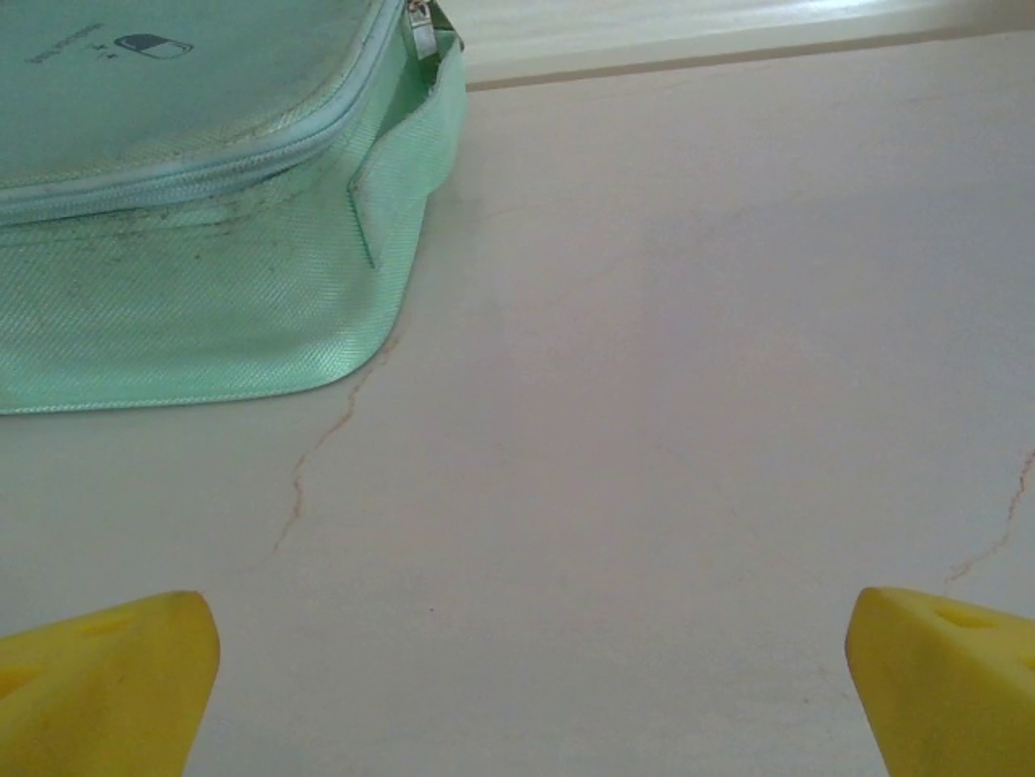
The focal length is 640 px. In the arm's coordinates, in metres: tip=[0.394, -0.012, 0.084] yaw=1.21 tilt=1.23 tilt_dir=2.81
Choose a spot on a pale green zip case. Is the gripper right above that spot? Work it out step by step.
Pale green zip case: at (220, 165)
Going straight down, the gripper lands at: (556, 757)
Offset right in the picture ≈ -0.085 m
Offset up in the picture ≈ 0.130 m
Picture right, in the arm's axes = (cos(yaw), sin(yaw)) = (cos(1.21), sin(1.21)) = (0.353, 0.936)
Picture up, in the arm's axes = (-sin(yaw), cos(yaw)) = (-0.936, 0.353)
Move = offset right × picture right + offset up × picture up = -0.085 × (0.353, 0.936) + 0.130 × (-0.936, 0.353) = (-0.152, -0.034) m
Goal = tip + move = (0.394, -0.012) + (-0.152, -0.034) = (0.242, -0.046) m
Length of the move = √((-0.152)² + (-0.034)²) = 0.156 m
Lined up (within 0.02 m)? 0.156 ≥ 0.02, so no
